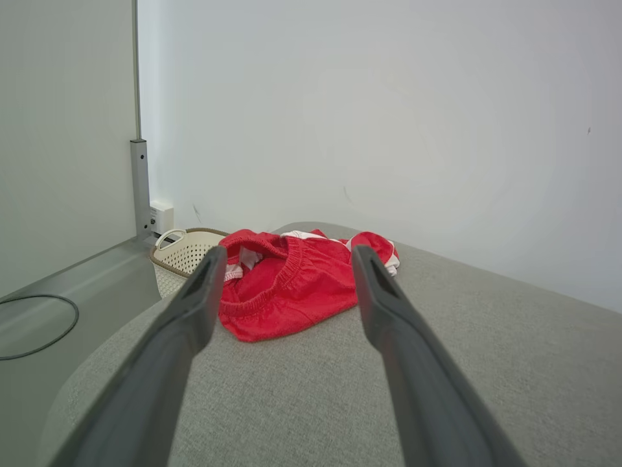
**How do the spot at (453, 209) and the spot at (132, 234) compare, which is closer to the camera? Tell me briefly.**
The spot at (453, 209) is the nearer one.

**I want to know how far the spot at (422, 352) is from the spot at (453, 209). Tell me briefly.**
Roughly 63.4 cm.

**am i right that the spot at (589, 362) is further from camera than the spot at (422, 352)**
Yes

**How much distance lies between the spot at (600, 57) and the spot at (90, 141), point to point? Tell me briefly.**
It comes to 99.4 cm.

**Compute the depth of the spot at (90, 141) in camera coordinates. Tell me briefly.**
Around 68.2 cm.

**Let me know the depth of the spot at (25, 334). Tell me briefly.**
Approximately 58.7 cm.

**Distance of the spot at (25, 334) relative to the spot at (589, 362)? Tell me briefly.**
Roughly 93.6 cm in a straight line.

